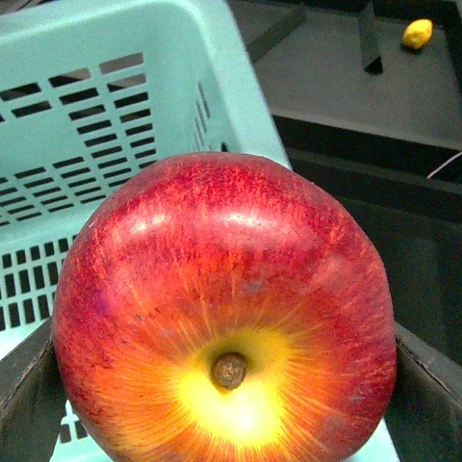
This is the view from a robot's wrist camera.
To point right at the basket at (18, 115), the image-frame shift for the gripper is up.
Seen from the camera, the basket at (18, 115) lies at a depth of 25 centimetres.
The left/right gap between the gripper fingers and the basket at (18, 115) measures 12 centimetres left.
